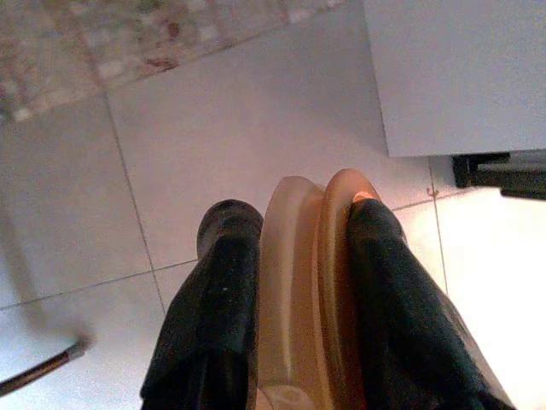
**Question:** Point (118, 263) or point (316, 359), farther from camera?
**Answer:** point (118, 263)

**Question:** Estimate, in the real 3D scene, the distance from point (397, 180) to point (316, 359).
**Answer:** 66.6 cm

**Question:** Checking: how far is point (73, 313) from my camera right now?
**Answer:** 63.0 cm

**Question:** How far does the camera sit from point (24, 344)?
**Answer:** 62.1 cm

**Question:** Can you tell how far point (397, 180) is from the camera?
**Answer:** 68.4 cm

**Question:** 100 cm — is point (431, 160) closer than that to the camera?
**Answer:** yes

**Question:** What depth would a depth sensor at the camera report for point (403, 162)?
**Answer:** 68.2 cm

